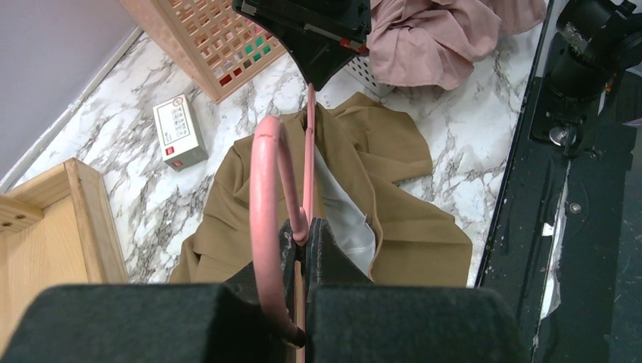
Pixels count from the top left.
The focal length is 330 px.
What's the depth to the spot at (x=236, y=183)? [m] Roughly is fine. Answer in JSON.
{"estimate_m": 0.41}
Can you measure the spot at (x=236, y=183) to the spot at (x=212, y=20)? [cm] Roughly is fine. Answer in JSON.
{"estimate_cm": 23}
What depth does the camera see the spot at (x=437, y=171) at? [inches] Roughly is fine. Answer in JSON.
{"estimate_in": 17}
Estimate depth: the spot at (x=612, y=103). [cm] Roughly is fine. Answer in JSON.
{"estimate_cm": 43}
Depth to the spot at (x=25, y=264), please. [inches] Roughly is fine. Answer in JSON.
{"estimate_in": 18}
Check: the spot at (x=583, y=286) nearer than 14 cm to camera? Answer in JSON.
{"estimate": false}
